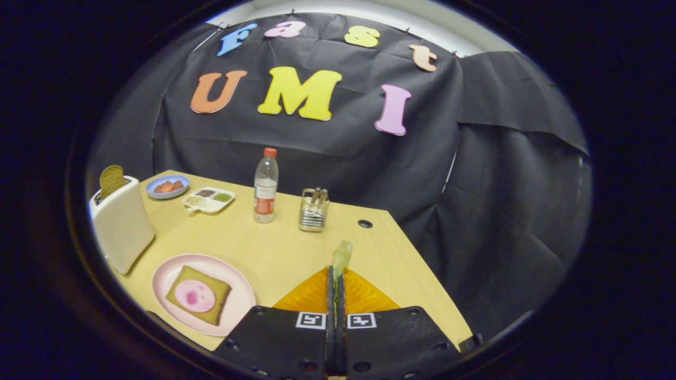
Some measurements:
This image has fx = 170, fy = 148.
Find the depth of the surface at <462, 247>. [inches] 24.7
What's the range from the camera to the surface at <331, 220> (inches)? 22.0
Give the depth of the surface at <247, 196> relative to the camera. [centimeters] 56.8
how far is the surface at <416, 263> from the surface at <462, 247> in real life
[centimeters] 42.8
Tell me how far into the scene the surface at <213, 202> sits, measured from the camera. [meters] 0.424
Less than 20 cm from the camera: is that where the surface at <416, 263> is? No.
